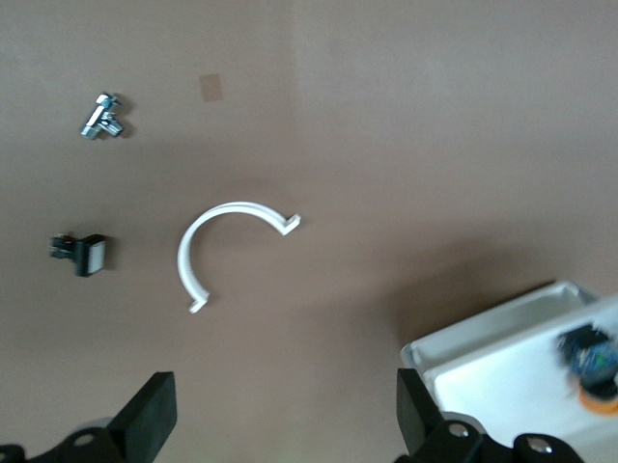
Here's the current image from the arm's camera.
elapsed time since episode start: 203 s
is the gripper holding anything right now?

No, there's nothing between the gripper's fingers.

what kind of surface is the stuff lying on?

A plain beige-brown surface.

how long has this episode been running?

It's been running for 203 s.

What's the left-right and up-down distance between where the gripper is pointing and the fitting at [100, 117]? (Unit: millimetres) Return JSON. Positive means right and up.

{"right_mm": -239, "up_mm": 178}

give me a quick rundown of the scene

A shiny metal fitting, a small black part and a white curved piece lie spread out on a plain surface. At the lower right there's a white tray with a dark part and something orange in it. Two black gripper fingers show along the bottom edge.

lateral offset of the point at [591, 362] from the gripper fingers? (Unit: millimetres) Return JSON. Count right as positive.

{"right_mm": 337}

